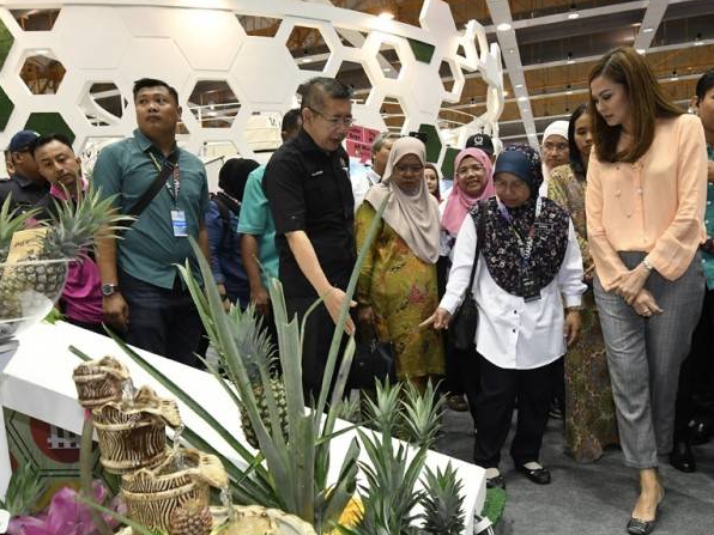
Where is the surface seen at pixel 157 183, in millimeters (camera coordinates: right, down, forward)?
(-718, -302, 2439)

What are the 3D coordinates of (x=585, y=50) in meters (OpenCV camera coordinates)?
(4.55, -4.32, 13.58)

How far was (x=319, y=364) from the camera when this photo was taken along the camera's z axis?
7.33 ft

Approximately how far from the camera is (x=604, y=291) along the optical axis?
7.24 ft

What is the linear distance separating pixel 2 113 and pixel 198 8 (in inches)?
72.9

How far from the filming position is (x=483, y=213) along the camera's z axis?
258 cm

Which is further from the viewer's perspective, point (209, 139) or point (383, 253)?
point (209, 139)

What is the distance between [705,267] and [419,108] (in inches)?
202

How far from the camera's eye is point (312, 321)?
2.26 metres

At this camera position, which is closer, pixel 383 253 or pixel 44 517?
pixel 44 517

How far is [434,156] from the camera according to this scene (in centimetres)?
747

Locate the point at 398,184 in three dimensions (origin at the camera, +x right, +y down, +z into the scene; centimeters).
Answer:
(17, -35, 285)

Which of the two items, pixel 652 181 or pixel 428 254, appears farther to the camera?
pixel 428 254

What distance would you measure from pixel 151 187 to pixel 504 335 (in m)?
1.40

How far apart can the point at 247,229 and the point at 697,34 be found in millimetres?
12855

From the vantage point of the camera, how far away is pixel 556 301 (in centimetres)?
256

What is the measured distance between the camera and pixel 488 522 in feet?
5.39

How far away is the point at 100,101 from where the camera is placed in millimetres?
15882

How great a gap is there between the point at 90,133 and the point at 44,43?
31.5 inches

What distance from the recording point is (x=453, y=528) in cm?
107

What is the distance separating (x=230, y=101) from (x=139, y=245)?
15854 millimetres

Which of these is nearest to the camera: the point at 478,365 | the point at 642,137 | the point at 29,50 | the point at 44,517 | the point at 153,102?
the point at 44,517

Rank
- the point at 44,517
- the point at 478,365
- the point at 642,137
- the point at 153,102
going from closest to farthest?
the point at 44,517 < the point at 642,137 < the point at 153,102 < the point at 478,365
